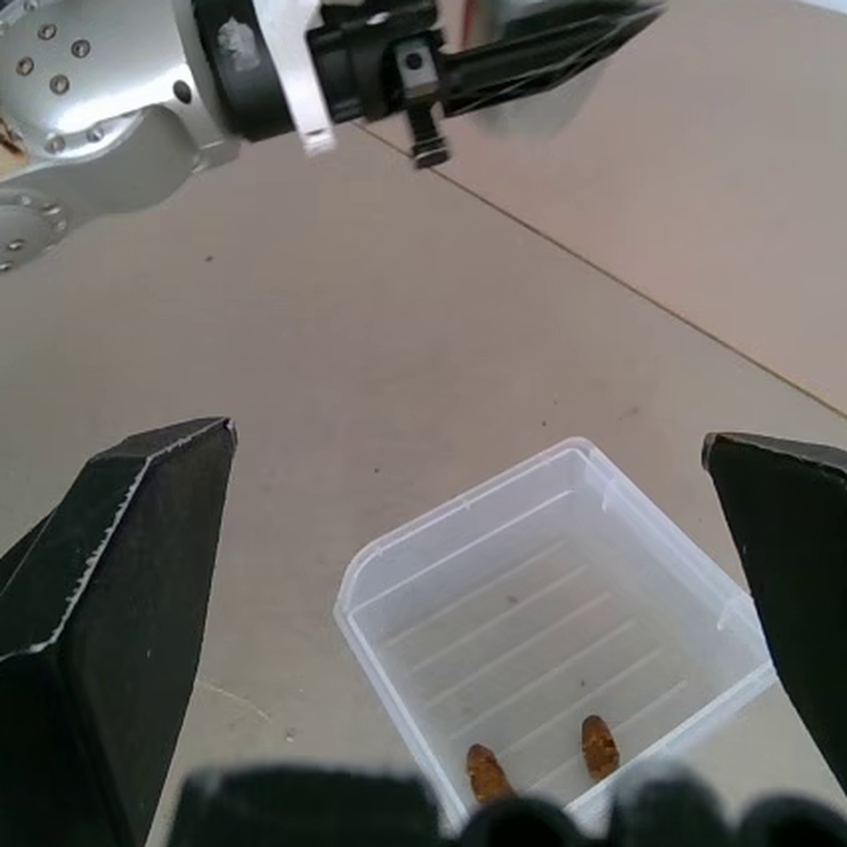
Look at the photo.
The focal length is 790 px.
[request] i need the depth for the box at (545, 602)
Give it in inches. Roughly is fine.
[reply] roughly 11 in
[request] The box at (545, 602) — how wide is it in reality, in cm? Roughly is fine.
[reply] roughly 12 cm
